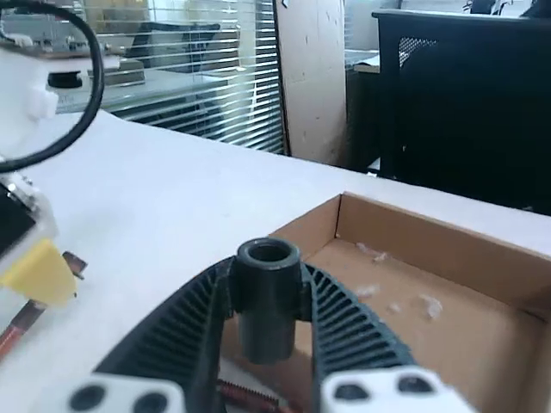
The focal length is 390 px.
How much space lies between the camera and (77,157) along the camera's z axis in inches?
20.38

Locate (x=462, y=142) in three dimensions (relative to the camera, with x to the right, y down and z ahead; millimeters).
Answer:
(236, -86, 519)

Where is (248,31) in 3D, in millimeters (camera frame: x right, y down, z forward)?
(-108, -516, 1145)

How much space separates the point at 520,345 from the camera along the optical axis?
219mm

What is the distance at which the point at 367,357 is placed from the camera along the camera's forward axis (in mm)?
84

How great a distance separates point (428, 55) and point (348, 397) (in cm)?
51.4

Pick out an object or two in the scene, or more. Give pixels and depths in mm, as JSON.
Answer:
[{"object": "sleeve", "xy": [268, 323], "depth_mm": 119}, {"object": "cardboard box", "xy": [431, 242], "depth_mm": 271}, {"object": "dark desk", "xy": [465, 95], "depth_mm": 490}]

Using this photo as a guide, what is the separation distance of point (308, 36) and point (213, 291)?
93.5cm

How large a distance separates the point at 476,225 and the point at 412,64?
262mm

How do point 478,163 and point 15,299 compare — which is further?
point 478,163

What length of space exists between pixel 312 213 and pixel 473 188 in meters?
0.354

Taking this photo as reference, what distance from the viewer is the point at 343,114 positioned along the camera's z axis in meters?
1.150

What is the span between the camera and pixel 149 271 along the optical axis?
0.294 meters

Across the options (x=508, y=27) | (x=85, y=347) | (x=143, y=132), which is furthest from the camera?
(x=143, y=132)

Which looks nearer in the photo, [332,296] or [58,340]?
[332,296]

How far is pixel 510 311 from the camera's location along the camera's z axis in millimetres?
245

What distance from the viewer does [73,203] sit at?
1.297 ft

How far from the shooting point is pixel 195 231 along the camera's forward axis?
0.346 metres
